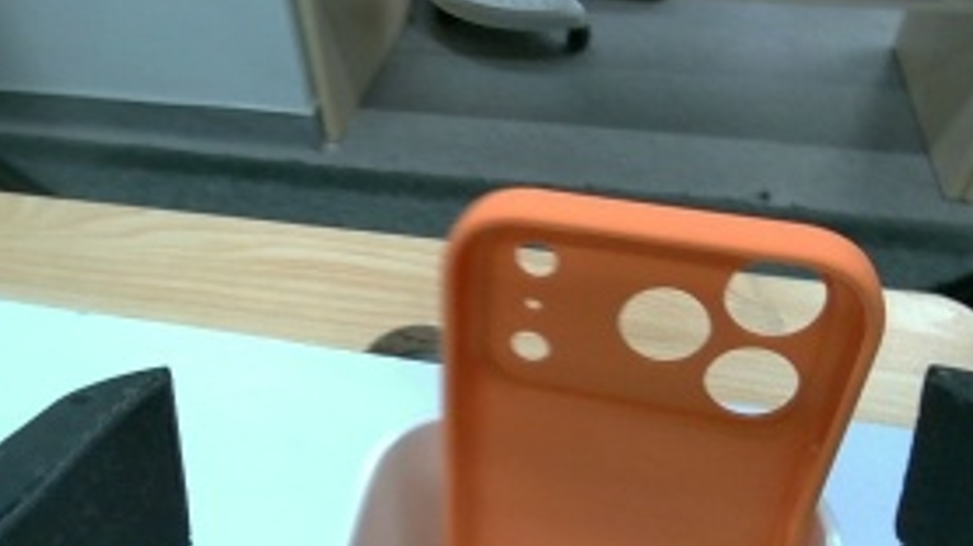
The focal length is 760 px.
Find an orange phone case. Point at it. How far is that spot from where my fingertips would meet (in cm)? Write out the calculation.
Where the fingertips would meet: pixel (531, 390), depth ≈ 11.2 cm
Orange phone case: pixel (635, 488), depth ≈ 16.0 cm
Forward = object depth - fingertip depth = 16.0 - 11.2 = 4.8 cm
Right of the fingertips ≈ 2.6 cm
Down from the fingertips ≈ 2.4 cm
Straight-line distance = √(forward² + right² + down²) = √(4.8² + 2.6² + 2.4²) = 6.0 cm
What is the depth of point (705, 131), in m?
1.50
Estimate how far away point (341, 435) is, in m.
0.29
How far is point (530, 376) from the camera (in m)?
0.15
